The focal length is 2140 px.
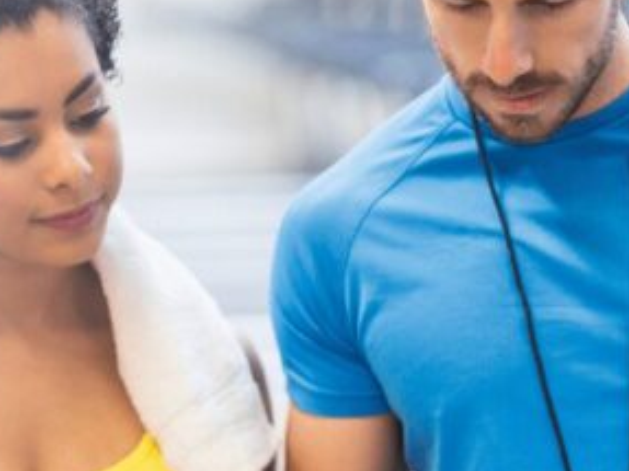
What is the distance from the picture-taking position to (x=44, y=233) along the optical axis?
4.98 ft

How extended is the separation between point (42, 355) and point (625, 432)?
17.5 inches

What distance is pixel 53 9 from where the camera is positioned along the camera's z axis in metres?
1.51

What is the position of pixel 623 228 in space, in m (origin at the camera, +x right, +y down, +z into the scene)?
(0.21, 0.00, 1.46)

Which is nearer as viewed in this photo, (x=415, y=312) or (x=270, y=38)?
(x=415, y=312)

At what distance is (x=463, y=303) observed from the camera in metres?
1.47

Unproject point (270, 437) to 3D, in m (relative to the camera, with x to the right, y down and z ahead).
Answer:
(-0.03, 0.15, 1.60)

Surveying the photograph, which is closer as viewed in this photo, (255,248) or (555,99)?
(555,99)

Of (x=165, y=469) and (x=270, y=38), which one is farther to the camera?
(x=270, y=38)

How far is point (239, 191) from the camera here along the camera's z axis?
10943 mm

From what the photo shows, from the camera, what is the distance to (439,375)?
1.47 metres

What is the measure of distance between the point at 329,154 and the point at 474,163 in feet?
32.9

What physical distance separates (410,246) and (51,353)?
0.30 metres

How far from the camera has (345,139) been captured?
11339mm

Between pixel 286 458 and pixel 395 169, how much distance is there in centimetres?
24

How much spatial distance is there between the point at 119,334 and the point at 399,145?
25 cm

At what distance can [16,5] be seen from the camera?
59.1 inches

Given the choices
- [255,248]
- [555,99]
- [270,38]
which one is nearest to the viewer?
[555,99]

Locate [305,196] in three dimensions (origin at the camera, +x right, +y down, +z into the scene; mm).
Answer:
(-6, -29, 1555)

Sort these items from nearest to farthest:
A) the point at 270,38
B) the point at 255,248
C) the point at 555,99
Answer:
the point at 555,99 → the point at 255,248 → the point at 270,38

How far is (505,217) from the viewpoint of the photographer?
1.48 metres

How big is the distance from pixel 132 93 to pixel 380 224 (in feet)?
41.9

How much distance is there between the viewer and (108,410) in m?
1.60
